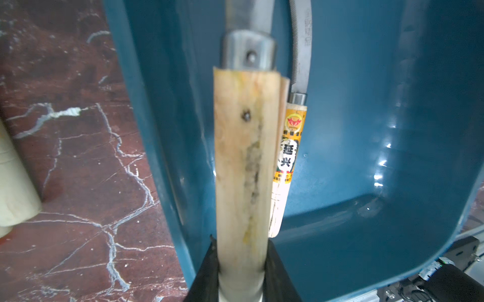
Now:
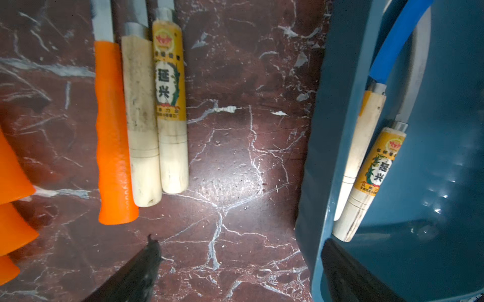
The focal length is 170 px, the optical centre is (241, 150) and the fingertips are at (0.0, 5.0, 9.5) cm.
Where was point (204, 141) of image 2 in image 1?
[53, 155]
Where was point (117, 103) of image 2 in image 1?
out of view
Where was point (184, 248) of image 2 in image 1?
[77, 275]
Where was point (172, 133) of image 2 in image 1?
out of view
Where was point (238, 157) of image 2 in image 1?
[106, 167]
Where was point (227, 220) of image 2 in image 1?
[120, 237]
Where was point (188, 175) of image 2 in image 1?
[38, 198]
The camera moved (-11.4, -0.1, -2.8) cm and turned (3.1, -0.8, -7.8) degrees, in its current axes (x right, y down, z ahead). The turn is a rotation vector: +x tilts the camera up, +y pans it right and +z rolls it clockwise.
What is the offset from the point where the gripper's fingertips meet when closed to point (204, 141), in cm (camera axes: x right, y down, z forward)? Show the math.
Match in image 1: (53, 155)
Lens distortion: small
Corrected for the turn = (53, 155) rotated by (-3.1, 0.8, 7.8) degrees = (59, 139)
Disparity in x = 59 − 204 = -145 px
Pixels from centre = 59 − 241 = -182 px
Depth = (focal length × move right − pixels from centre × move ahead) / disparity = (170 × (-11.4) − (-182) × (-2.8)) / (-145) = (-1938 − 509.6) / (-145) = -2447.6 / (-145) = 16.9 cm
Right of the camera = (x − centre x) × depth / focal length = (204 − 241) × 16.9 / 170 = -3.7 cm
Down from the camera = (y − centre y) × depth / focal length = (141 − 150) × 16.9 / 170 = -0.9 cm
Offset = (right, down, depth) − fingertips = (-3.7, -0.9, 16.9) − (0.0, 5.0, 9.5) = (-3.7, -5.9, 7.4) cm
Between the fingers? no
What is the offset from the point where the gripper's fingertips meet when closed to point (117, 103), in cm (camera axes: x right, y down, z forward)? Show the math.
Match in image 1: out of view, so can't triangulate
Estimated depth ≈ 13.7 cm
Right of the camera ≈ -10.1 cm
Down from the camera ≈ -3.6 cm
Offset = (right, down, depth) − fingertips = (-10.1, -3.6, 13.7) − (0.0, 5.0, 9.5) = (-10.1, -8.6, 4.2) cm
Between the fingers? no
